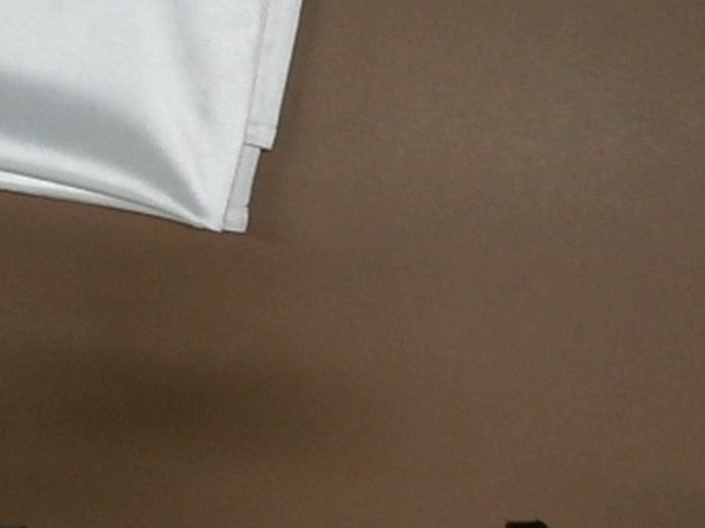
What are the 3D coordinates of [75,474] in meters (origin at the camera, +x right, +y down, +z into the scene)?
(-0.127, 0.097, 0.366)

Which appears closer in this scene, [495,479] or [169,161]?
[169,161]

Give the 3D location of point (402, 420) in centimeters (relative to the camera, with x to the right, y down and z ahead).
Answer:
(2.2, 7.1, 36.7)

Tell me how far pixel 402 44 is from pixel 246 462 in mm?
200

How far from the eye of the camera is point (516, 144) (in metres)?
0.357

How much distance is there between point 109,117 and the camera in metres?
0.340

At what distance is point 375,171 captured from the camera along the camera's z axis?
35.6 cm

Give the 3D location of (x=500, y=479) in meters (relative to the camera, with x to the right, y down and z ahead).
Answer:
(0.067, 0.098, 0.371)

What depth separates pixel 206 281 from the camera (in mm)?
359

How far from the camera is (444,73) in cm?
35.3

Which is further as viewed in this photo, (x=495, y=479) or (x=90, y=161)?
(x=495, y=479)

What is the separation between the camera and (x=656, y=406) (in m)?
0.370

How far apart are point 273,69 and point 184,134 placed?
4.7 cm

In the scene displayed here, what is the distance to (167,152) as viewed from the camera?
1.116ft

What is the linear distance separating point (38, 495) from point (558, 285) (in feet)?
0.837

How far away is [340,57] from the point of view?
351 millimetres

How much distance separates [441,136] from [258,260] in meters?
0.098

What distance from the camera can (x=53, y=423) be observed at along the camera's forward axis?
1.191ft

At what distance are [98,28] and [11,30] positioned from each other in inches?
1.50

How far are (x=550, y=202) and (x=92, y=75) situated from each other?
0.207 meters
